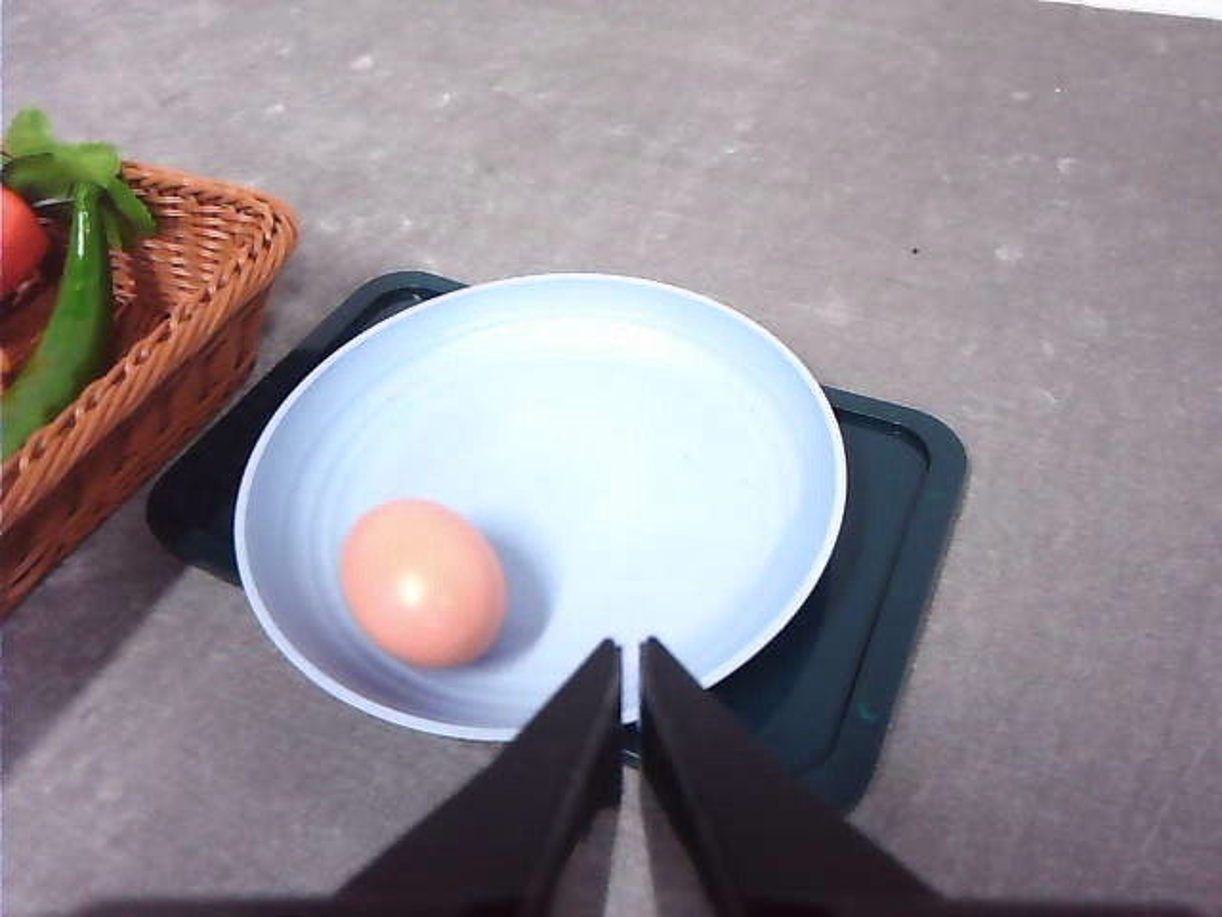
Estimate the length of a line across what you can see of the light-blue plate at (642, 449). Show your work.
Physical span ≈ 19.2 cm
Opposite edges: (237, 546), (844, 461)
Span in the image = √((844 - 237)² + (546 - 461)²) = 613 px
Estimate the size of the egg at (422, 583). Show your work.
Physical span ≈ 4.9 cm
Opposite edges: (422, 499), (422, 665)
Span in the image = 665 - 499 = 166 px
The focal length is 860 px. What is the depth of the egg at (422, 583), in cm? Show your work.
Depth = focal length × physical span / span in the image = 860 × 4.9 / 166 = 25.4 cm
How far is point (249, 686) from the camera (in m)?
0.273
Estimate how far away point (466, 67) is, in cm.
53.9
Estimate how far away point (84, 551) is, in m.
0.310
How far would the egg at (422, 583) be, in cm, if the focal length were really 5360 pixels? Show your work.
Depth = focal length × physical span / span in the image = 5360 × 4.9 / 166 = 158.2 cm
